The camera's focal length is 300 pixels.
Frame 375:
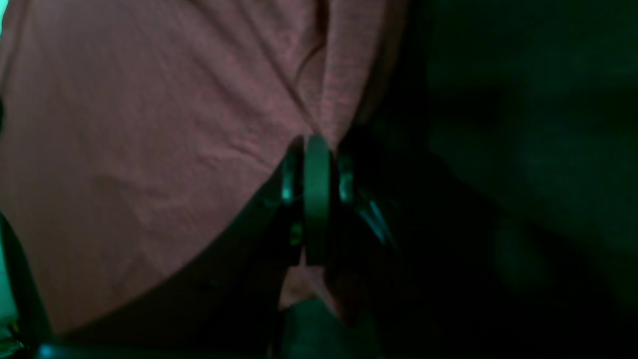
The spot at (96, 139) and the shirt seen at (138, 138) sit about 8.2 centimeters from each other.
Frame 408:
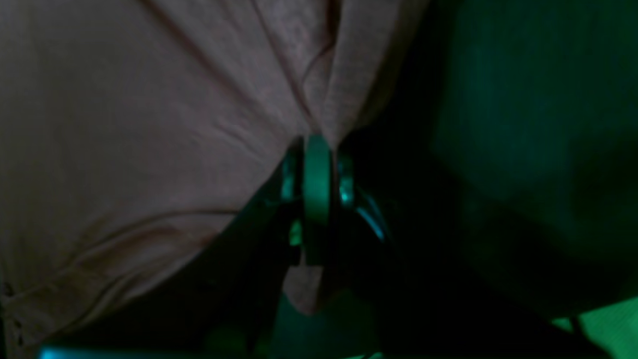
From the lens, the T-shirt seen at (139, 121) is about 19.8 centimeters away.
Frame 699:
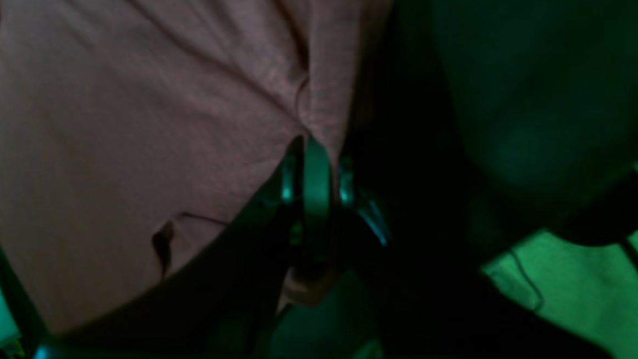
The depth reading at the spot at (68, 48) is 24.4 centimeters.
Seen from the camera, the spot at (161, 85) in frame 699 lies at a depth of 18.9 centimeters.
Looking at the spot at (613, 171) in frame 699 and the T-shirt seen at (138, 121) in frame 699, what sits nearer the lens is the spot at (613, 171) in frame 699.
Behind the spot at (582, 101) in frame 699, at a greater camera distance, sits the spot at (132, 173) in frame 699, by 13.0 centimeters.
